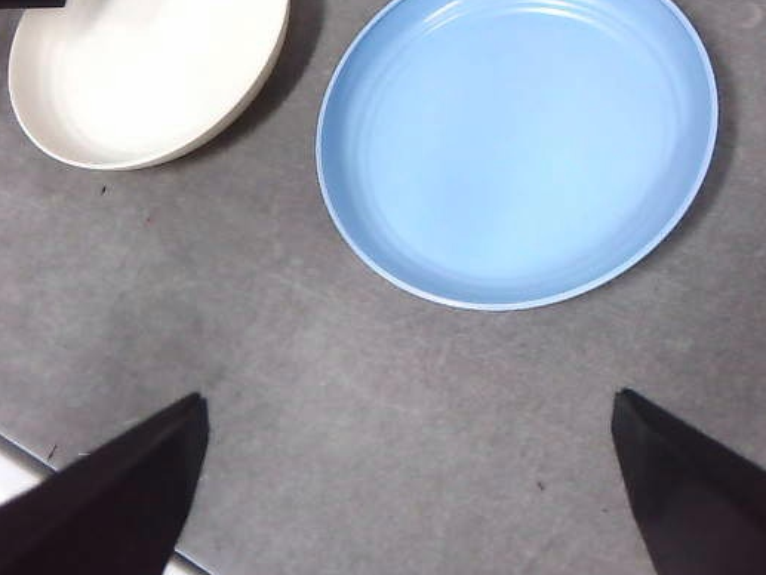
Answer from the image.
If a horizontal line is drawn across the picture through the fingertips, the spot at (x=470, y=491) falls below it.
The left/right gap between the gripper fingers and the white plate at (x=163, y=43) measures 16.2 cm left.
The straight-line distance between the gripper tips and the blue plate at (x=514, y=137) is 25.8 cm.
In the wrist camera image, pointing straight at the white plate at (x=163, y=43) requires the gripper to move up.
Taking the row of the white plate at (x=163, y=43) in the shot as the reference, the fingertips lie below it.
